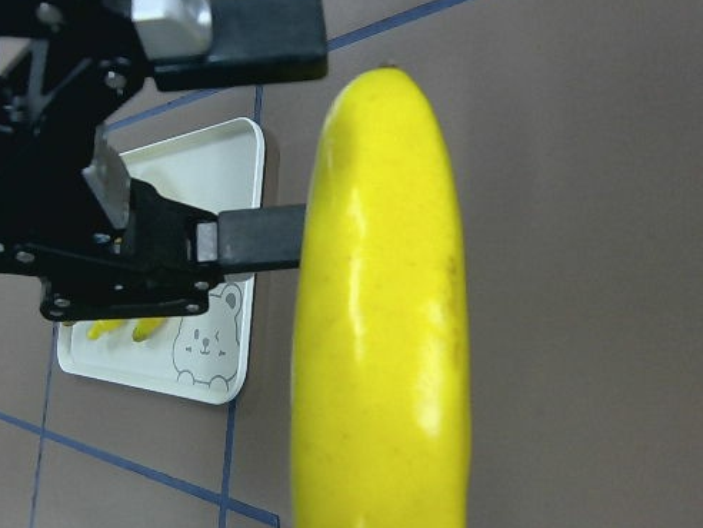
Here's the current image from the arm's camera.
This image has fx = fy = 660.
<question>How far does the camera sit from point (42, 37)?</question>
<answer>15.0 centimeters</answer>
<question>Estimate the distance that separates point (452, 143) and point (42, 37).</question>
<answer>34.5 centimeters</answer>
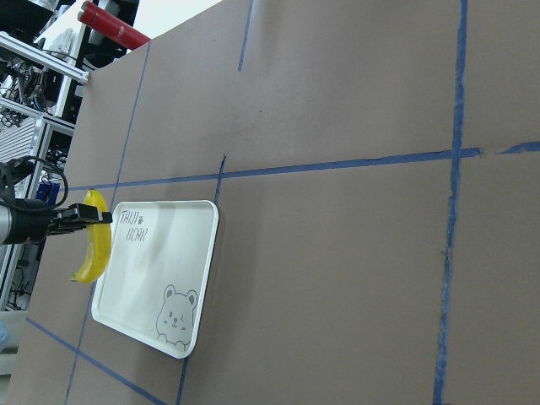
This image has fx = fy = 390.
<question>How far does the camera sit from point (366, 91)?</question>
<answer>52.3 centimeters</answer>
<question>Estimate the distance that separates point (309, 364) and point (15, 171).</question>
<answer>53.0 centimeters</answer>
